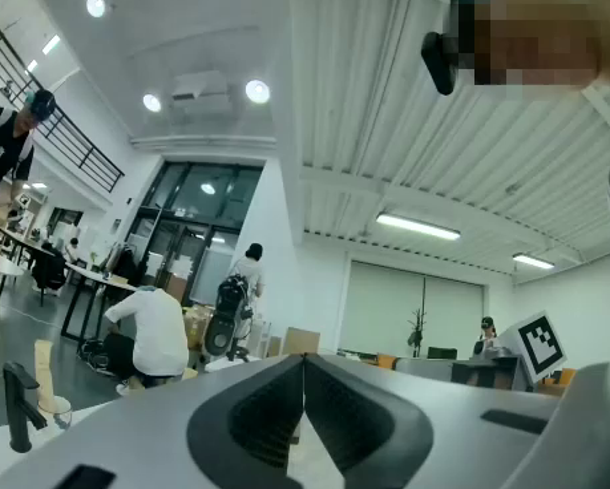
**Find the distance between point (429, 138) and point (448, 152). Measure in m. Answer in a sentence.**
I'd say 0.24 metres.

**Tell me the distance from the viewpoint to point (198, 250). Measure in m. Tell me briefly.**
About 4.34 metres.

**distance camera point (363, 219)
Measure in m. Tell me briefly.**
Roughly 3.16 metres.

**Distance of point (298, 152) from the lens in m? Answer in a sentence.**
Its depth is about 1.92 metres.

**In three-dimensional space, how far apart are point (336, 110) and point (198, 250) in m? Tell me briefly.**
roughly 4.09 metres

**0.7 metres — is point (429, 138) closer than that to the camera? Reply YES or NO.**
NO.

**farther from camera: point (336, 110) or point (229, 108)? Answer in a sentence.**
Point (229, 108) is farther.

